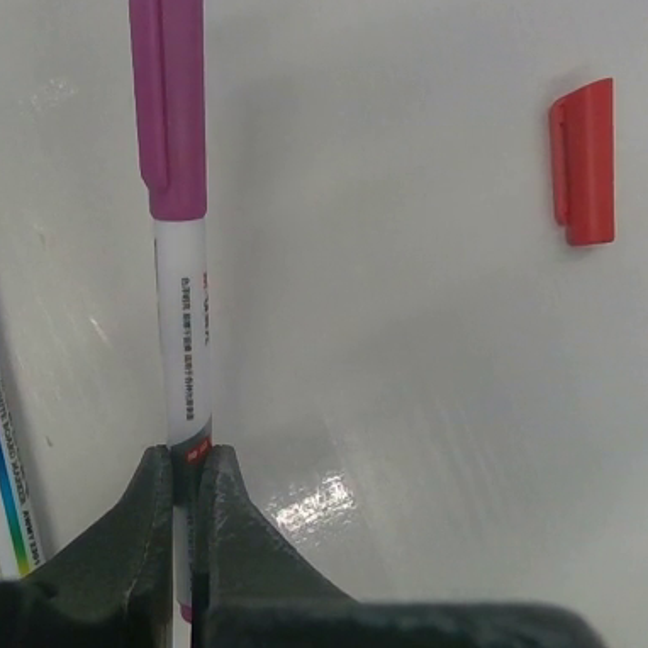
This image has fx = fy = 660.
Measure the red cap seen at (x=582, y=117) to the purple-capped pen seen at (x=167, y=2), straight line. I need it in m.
That's roughly 0.119 m.
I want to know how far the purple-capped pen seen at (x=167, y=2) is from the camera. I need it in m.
The depth is 0.102 m.
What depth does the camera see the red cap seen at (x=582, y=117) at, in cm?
Its depth is about 16.7 cm.
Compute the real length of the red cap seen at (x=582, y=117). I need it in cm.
Probably 3.9 cm.
